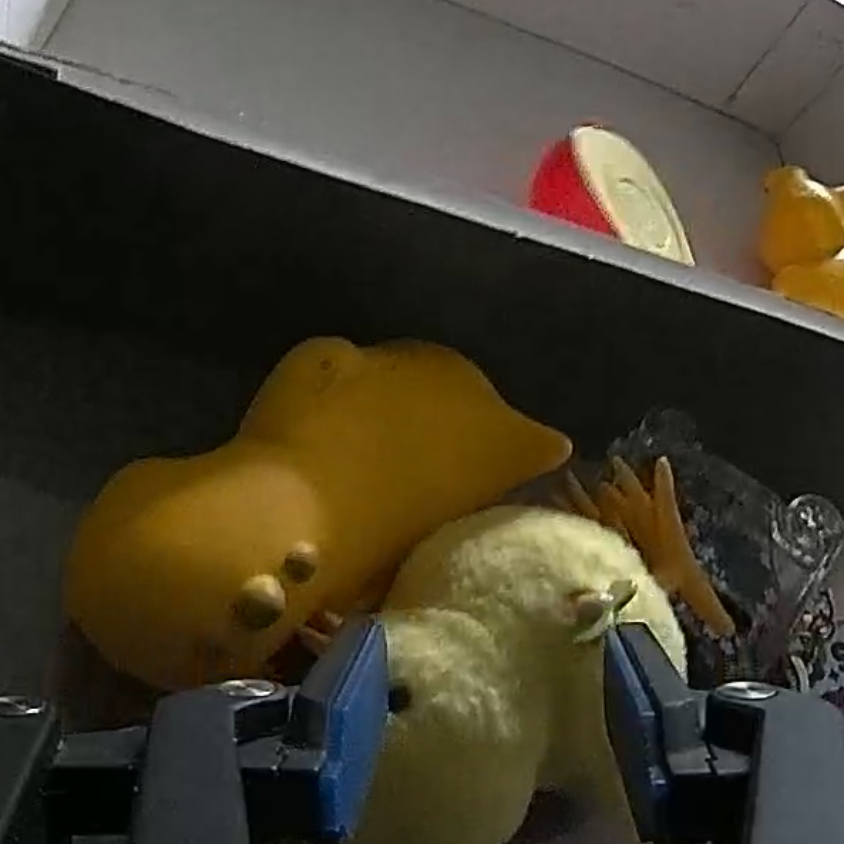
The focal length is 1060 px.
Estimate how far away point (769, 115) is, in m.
0.41
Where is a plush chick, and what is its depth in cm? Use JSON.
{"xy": [500, 612], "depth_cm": 17.8}
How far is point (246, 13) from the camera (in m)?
0.32
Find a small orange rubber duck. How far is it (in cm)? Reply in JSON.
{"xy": [816, 259], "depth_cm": 31.8}
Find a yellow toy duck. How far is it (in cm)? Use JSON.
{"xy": [199, 561], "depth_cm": 16.7}
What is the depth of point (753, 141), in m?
0.40
